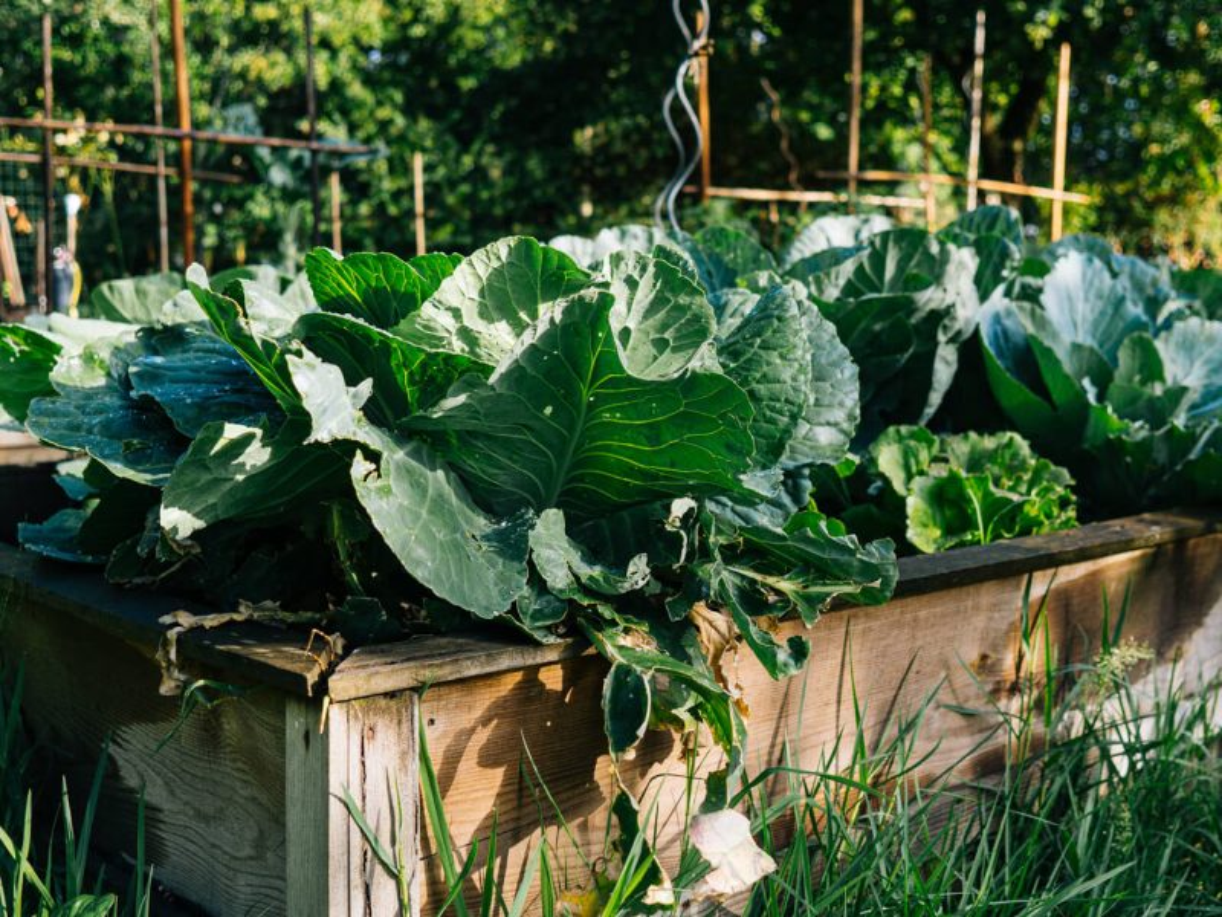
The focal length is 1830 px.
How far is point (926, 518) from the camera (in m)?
2.797
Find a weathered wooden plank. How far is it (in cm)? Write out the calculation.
Location: (437, 664)
Opposite edges: (327, 679), (587, 645)
Size in the image = sqrt((587 - 327)^2 + (679 - 645)^2) = 262 px
Physical size: about 32.7 cm
Depth = focal length * physical size / size in the image = 1830 * 32.7 / 262 = 228.4 cm
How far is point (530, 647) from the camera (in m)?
2.324
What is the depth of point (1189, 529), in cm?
287.1
